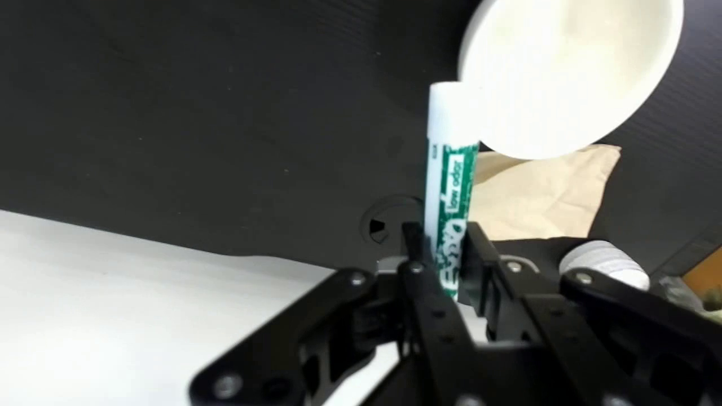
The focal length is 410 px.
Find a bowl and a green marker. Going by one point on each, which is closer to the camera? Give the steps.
Bowl: at (564, 84), depth ≈ 30.6 cm
Green marker: at (451, 186), depth ≈ 14.0 cm
Compare the depths: 14.0 < 30.6
Closer: green marker
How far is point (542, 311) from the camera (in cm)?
9.8
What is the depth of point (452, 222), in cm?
14.7
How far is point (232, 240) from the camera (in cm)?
39.2
